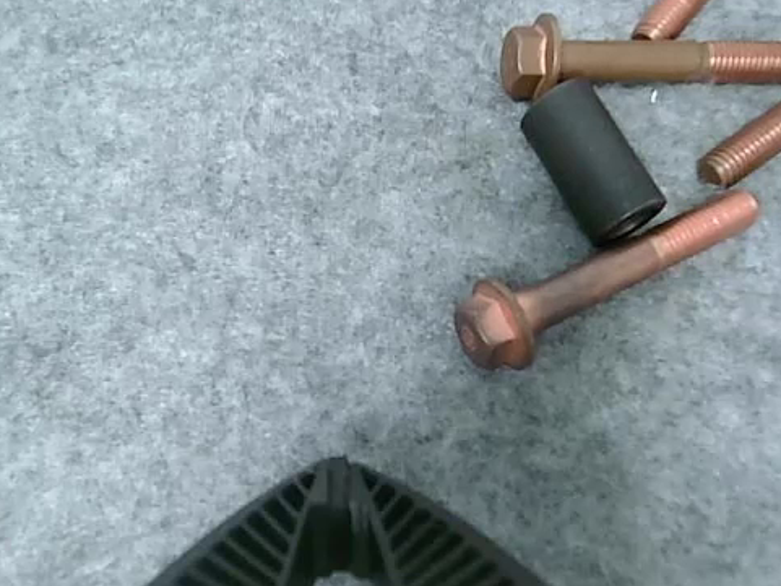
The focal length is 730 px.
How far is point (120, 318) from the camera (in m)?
0.162
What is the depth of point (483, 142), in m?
0.176
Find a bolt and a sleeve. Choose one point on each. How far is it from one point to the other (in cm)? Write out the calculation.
Bolt: at (608, 268), depth ≈ 15.8 cm
Sleeve: at (595, 156), depth ≈ 15.9 cm
Offset in the image plane ≈ 2.4 cm
Depth offset = 15.9 - 15.8 = 0.1 cm
Distance = √(offset in the image plane² + depth offset²) = √(2.4² + 0.1²) = 2.4 cm
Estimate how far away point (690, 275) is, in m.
0.169
